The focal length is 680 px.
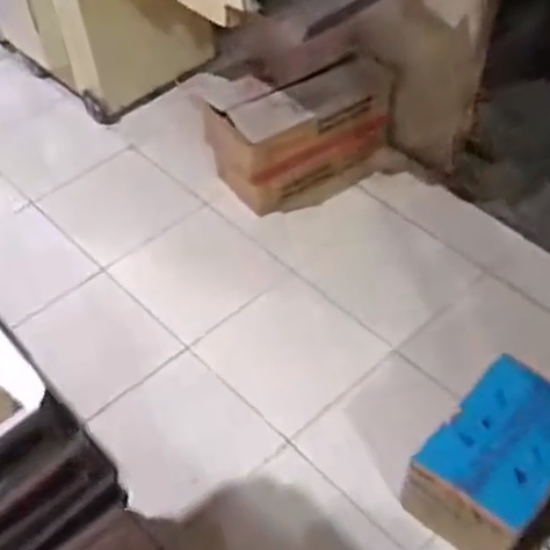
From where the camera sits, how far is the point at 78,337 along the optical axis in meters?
1.707

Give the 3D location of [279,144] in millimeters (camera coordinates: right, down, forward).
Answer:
(10, -352, 1963)

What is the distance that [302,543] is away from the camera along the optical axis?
146.5cm

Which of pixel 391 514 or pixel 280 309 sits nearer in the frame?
pixel 391 514

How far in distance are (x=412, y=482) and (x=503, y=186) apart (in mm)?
1109

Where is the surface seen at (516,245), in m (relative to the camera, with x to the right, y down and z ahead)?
(0.685, -0.074, 1.971)

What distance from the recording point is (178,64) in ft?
8.142

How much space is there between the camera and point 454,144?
2101 millimetres

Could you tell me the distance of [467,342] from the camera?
6.839ft

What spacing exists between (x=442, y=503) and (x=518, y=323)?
80.5 centimetres

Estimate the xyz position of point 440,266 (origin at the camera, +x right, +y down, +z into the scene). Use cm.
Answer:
(49.8, -1.7, 208.2)

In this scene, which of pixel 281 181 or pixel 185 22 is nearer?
pixel 281 181

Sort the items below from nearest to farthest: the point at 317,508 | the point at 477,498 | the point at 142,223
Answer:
the point at 477,498
the point at 317,508
the point at 142,223

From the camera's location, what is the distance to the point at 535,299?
1994 mm

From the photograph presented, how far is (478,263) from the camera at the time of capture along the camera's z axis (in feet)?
6.690

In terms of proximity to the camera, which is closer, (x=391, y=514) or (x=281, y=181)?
(x=391, y=514)

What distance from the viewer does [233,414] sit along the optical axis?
1689 mm

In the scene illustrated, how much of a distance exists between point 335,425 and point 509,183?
0.979 metres

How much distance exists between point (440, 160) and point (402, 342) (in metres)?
0.561

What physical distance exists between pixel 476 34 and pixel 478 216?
0.472 meters

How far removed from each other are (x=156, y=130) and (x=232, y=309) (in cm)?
97.8

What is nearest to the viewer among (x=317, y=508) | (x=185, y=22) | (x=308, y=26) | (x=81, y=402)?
(x=317, y=508)

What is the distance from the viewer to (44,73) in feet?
8.253
